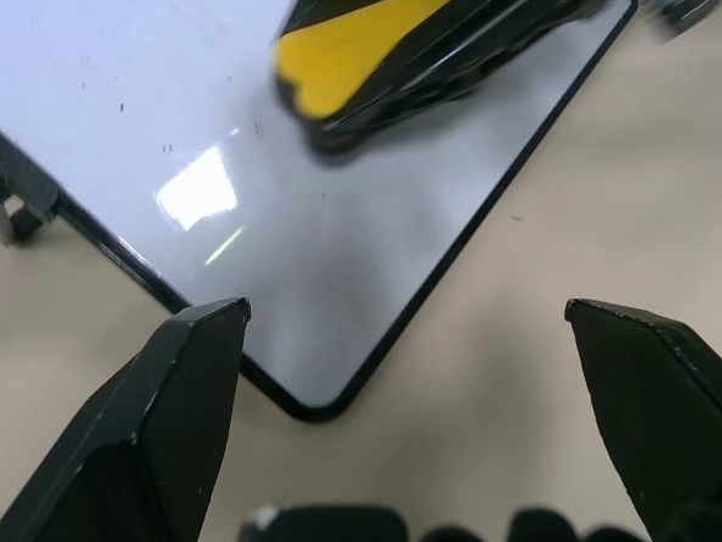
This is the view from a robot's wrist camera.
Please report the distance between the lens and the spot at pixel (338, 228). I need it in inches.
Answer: Approx. 5.6 inches.
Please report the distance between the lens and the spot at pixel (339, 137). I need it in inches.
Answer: Approx. 5.1 inches.
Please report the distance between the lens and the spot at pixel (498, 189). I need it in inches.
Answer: Approx. 6.7 inches.
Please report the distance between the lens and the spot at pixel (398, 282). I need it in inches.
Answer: Approx. 5.8 inches.
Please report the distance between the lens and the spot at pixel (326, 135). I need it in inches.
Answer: Approx. 5.0 inches.
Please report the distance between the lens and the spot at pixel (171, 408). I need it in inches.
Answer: Approx. 2.6 inches.
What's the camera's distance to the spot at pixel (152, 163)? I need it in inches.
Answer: Approx. 4.9 inches.
